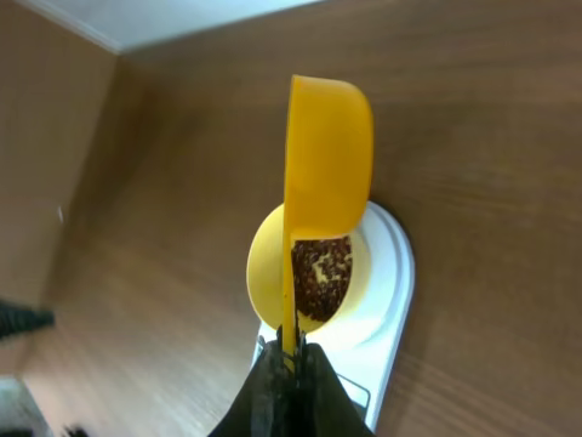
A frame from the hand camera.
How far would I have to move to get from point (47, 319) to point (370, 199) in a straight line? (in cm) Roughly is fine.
31cm.
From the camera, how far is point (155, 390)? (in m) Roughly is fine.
0.57m.
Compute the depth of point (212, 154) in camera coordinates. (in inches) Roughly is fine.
24in.
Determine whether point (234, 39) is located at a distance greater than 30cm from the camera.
Yes.
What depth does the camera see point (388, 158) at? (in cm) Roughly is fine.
40cm.
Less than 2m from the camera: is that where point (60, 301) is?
Yes.
